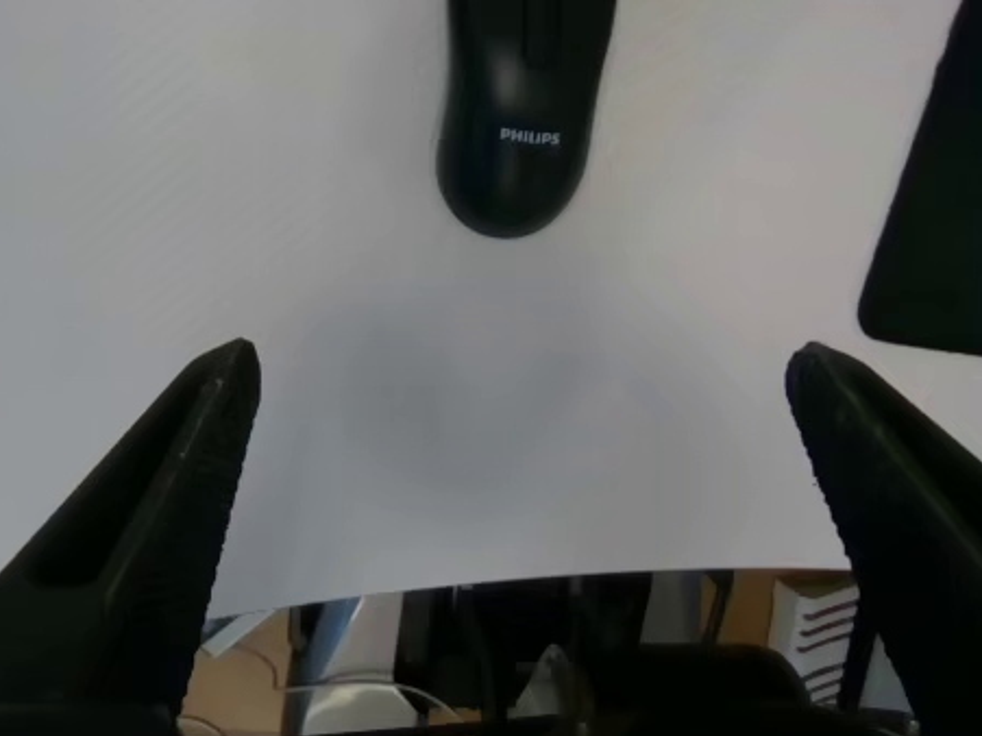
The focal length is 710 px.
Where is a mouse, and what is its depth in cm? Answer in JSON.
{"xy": [528, 44], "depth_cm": 22.6}
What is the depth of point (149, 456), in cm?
8.9
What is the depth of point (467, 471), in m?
0.31
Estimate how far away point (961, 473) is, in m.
0.09
